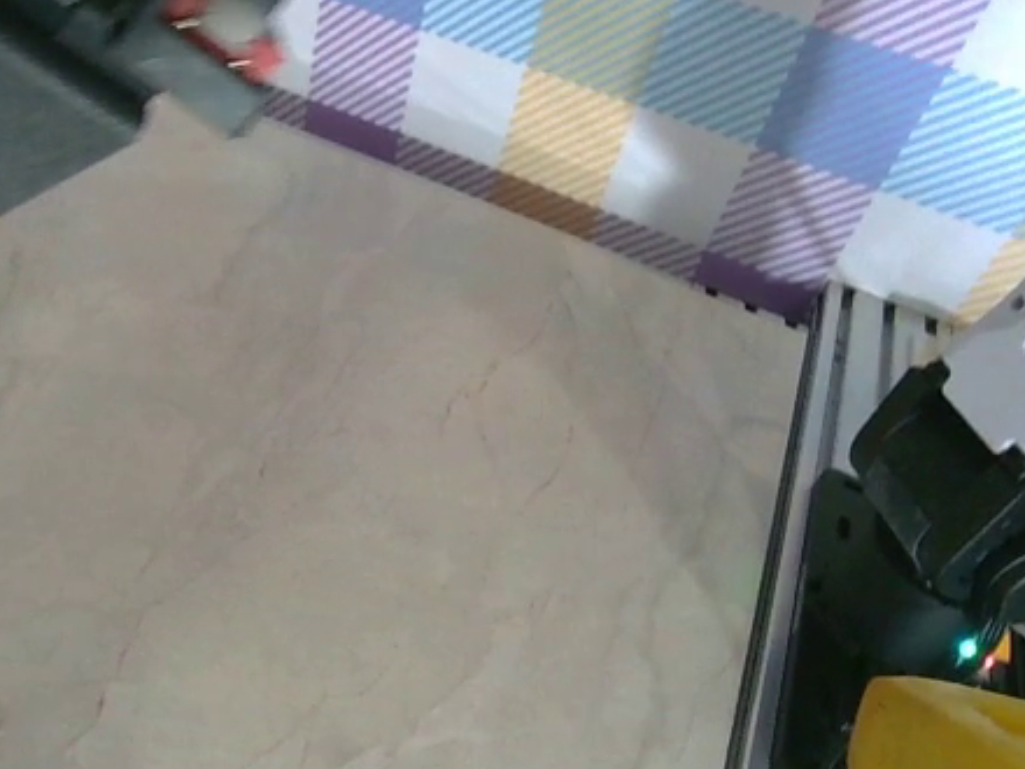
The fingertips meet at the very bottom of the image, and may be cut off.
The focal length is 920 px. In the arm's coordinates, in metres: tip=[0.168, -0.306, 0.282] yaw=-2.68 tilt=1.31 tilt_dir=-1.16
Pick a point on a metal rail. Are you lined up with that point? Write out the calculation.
Metal rail: at (767, 597)
Where the gripper would land if lowered vertically: below the picture
Error right in the picture ≈ 0.235 m
Error up in the picture ≈ 0.224 m
Picture right, in the arm's axes = (cos(yaw), sin(yaw)) = (cos(-2.68), sin(-2.68)) = (-0.895, -0.445)
Picture up, in the arm's axes = (-sin(yaw), cos(yaw)) = (0.445, -0.895)
Move = error right × picture right + error up × picture up = 0.235 × (-0.895, -0.445) + 0.224 × (0.445, -0.895) = (-0.111, -0.305) m
New position = tip + move = (0.168, -0.306) + (-0.111, -0.305) = (0.057, -0.611) m
Distance to move = √((-0.111)² + (-0.305)²) = 0.325 m
Lined up (within 0.02 m)? 0.325 ≥ 0.02, so no
